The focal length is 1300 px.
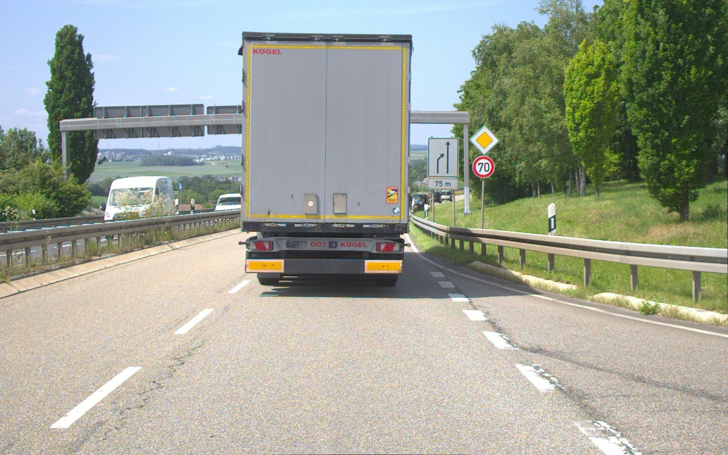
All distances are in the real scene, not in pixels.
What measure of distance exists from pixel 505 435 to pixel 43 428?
120 inches

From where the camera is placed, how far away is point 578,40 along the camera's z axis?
2558 inches

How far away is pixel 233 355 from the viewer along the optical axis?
41.5ft

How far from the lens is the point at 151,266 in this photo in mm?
28090

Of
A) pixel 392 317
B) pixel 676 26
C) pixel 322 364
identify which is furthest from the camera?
pixel 676 26

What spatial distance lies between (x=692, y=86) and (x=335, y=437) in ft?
83.1

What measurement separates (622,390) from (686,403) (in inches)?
33.5

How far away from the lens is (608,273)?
73.0 feet

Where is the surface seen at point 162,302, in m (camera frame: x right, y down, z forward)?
(-2.86, 1.14, 18.60)

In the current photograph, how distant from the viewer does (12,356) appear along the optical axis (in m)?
12.5

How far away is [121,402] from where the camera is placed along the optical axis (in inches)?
386

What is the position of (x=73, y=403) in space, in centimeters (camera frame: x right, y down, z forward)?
(-216, 134, 974)

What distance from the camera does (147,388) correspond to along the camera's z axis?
1045 cm

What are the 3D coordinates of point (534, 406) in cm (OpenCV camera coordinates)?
(129, 137, 976)

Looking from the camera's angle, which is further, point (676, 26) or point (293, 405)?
point (676, 26)

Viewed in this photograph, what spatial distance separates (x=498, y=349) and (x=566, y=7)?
173 feet

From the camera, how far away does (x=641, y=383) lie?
11.1 metres

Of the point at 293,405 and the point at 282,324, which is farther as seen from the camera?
the point at 282,324

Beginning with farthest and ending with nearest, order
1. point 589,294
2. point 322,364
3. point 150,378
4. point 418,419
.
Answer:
point 589,294, point 322,364, point 150,378, point 418,419

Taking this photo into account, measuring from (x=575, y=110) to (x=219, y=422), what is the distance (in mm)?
56913

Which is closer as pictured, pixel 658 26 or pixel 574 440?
pixel 574 440

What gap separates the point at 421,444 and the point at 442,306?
1052 centimetres

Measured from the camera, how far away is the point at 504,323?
1640 centimetres
